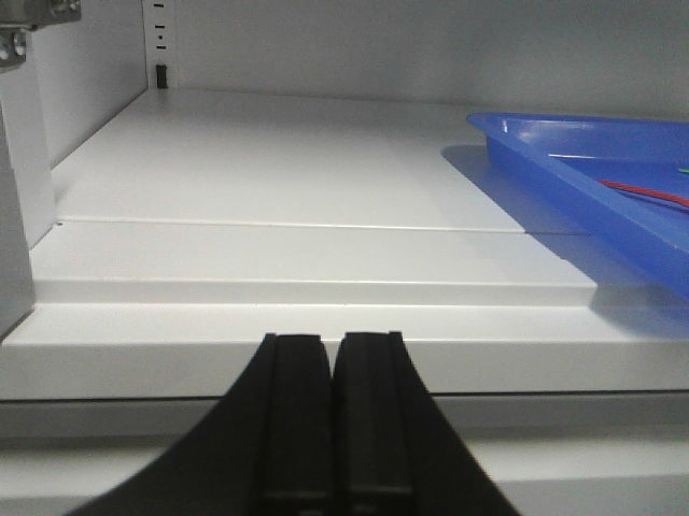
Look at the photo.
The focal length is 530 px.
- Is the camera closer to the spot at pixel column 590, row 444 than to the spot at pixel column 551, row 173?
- Yes
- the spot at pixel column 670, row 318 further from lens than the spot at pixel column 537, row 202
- No
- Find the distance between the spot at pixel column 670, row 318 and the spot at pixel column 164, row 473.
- They're about 0.214m apart.
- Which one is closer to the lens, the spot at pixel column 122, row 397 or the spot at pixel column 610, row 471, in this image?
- The spot at pixel column 122, row 397 is closer.
